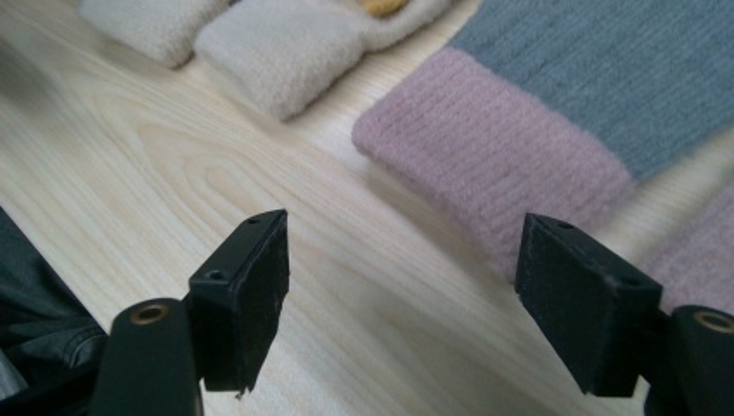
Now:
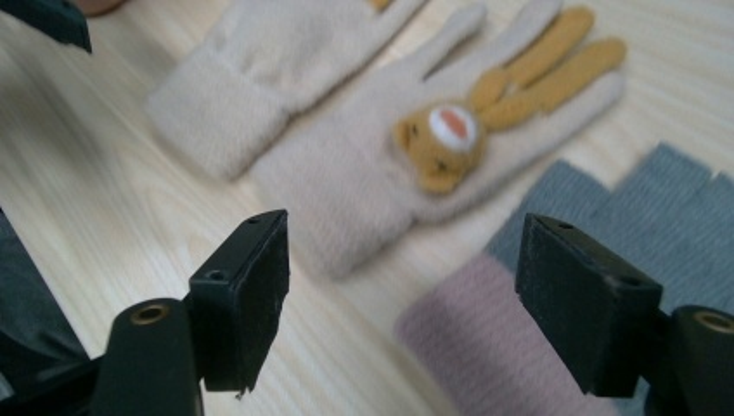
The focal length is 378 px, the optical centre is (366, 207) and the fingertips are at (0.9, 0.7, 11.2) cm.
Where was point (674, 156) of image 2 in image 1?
out of view
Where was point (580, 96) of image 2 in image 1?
out of view
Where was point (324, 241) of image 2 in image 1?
[269, 72]
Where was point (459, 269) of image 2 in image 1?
[415, 69]
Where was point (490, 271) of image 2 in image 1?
[448, 57]
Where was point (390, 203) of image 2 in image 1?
[337, 29]
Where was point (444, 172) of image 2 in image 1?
out of view
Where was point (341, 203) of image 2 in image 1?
[285, 37]
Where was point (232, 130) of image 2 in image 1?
[170, 9]
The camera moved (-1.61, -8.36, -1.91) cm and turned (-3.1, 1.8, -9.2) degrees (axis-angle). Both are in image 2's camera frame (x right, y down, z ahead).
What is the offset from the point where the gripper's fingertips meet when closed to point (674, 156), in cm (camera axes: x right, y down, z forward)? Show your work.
Match in image 1: out of view, so can't triangulate
Depth by eye ≈ 17.3 cm
Right of the camera ≈ 14.3 cm
Down from the camera ≈ -2.4 cm
From the fingertips = (right, down, depth) - fingertips = (14.3, -2.4, 17.3) - (0.9, 0.7, 11.2) = (13.4, -3.1, 6.1) cm
Between the fingers? no
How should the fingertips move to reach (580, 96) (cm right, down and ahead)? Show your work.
Match in image 1: out of view, so can't triangulate
Depth by eye ≈ 19.2 cm
Right of the camera = (x - centre x) × depth / focal length = (580 - 366) × 19.2 / 378 = 10.9 cm
Down from the camera = (y - centre y) × depth / focal length = (96 - 207) × 19.2 / 378 = -5.6 cm
From the fingertips = (right, down, depth) - fingertips = (10.9, -5.6, 19.2) - (0.9, 0.7, 11.2) = (10.0, -6.3, 8.0) cm
Between the fingers? no
